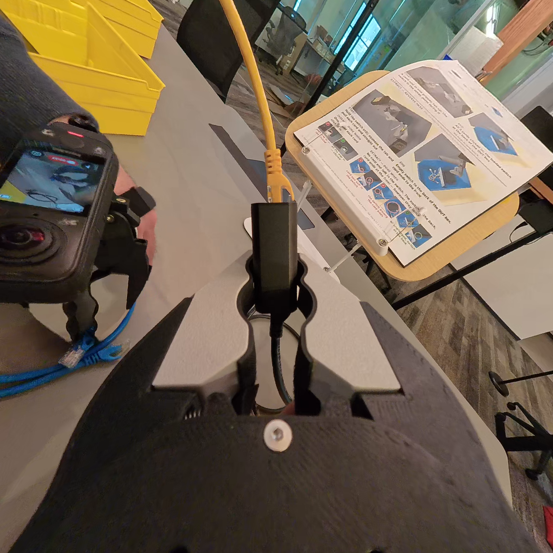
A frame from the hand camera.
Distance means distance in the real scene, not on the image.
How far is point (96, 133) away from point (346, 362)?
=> 19.9 centimetres.
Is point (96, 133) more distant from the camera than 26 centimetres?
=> No.
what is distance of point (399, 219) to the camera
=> 35.2 centimetres.
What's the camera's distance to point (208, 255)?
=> 37.9 centimetres.
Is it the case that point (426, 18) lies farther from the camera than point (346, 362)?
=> Yes.
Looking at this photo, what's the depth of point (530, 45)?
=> 237.2 centimetres.
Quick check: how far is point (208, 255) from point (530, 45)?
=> 408.6 centimetres.
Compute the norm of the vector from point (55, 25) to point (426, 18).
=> 607.0 centimetres.
